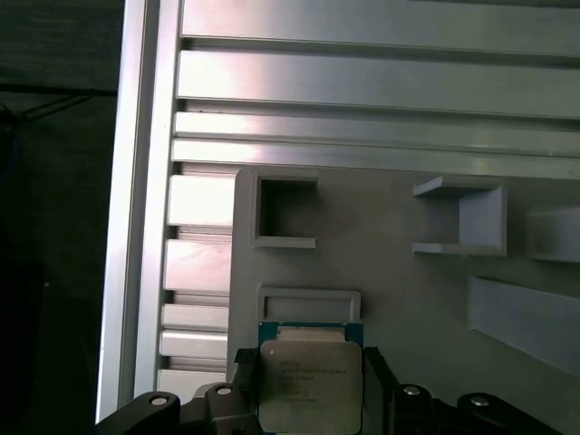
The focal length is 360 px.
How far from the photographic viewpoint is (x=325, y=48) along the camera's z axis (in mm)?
228

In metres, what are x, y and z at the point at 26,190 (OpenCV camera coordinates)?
(-0.806, -0.094, 1.096)

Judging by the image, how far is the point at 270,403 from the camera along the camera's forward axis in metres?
0.145

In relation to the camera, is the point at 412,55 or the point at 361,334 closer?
the point at 361,334

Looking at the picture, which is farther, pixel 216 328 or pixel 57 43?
pixel 57 43

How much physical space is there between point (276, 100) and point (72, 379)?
118.1 centimetres

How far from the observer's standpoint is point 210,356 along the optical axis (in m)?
0.219

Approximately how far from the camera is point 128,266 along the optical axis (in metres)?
0.222

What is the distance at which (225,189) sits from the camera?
0.223 metres

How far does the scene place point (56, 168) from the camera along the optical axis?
3.608ft

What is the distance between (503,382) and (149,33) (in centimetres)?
30.7

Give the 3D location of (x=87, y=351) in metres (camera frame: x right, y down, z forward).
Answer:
(-0.599, 0.388, 1.063)

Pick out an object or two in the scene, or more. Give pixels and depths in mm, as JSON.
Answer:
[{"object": "cpu", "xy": [311, 386], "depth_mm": 146}]

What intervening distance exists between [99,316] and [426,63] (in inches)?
44.65

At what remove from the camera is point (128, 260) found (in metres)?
0.222

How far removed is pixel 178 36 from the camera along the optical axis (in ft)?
0.745

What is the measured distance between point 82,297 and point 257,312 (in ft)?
3.518

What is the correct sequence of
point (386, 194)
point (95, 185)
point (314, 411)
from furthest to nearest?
point (95, 185) → point (386, 194) → point (314, 411)
